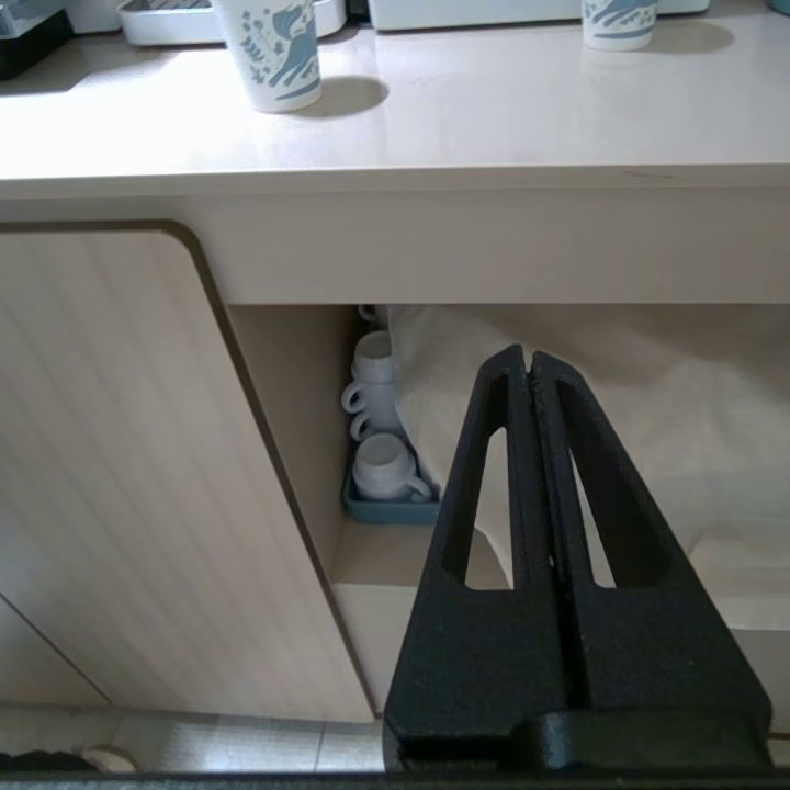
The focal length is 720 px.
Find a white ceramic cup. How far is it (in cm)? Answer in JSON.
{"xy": [384, 462], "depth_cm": 81.4}
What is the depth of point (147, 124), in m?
0.504
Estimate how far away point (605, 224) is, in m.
0.450
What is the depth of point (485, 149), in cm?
44.2
